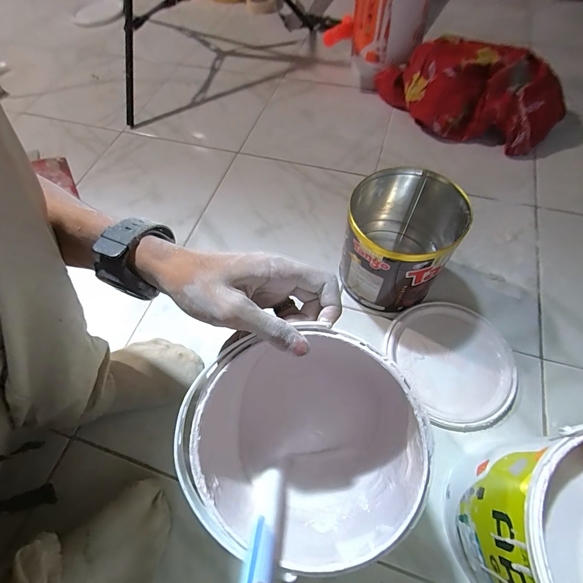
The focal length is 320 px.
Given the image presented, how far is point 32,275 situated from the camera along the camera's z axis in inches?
8.52

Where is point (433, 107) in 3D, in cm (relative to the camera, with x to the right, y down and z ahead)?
(30.1, -39.0, 67.8)

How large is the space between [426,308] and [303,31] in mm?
938

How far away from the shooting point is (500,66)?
626mm

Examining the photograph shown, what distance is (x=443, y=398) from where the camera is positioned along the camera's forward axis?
0.437 metres

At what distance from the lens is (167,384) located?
43.9 cm

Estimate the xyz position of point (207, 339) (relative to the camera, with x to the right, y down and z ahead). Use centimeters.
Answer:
(-14.1, 7.9, 53.5)

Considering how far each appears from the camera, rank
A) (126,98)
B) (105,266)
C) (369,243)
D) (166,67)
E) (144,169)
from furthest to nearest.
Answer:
(166,67) > (126,98) > (144,169) > (369,243) > (105,266)

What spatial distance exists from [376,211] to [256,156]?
327mm

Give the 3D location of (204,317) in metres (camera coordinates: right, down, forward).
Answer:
(-0.060, 0.018, 0.224)

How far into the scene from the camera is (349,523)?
0.275m

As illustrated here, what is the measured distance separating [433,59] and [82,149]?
2.666ft

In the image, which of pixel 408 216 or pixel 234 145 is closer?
pixel 408 216

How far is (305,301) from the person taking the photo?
0.896 ft

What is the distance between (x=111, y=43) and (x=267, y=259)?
1338mm

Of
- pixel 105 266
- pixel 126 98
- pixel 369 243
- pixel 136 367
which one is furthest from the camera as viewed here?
pixel 126 98

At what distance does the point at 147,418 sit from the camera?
435 mm

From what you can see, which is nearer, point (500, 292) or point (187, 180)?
point (500, 292)

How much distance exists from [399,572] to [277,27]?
1316mm

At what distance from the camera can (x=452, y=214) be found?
439 millimetres

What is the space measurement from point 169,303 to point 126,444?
21.2cm

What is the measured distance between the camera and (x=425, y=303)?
1.639 ft
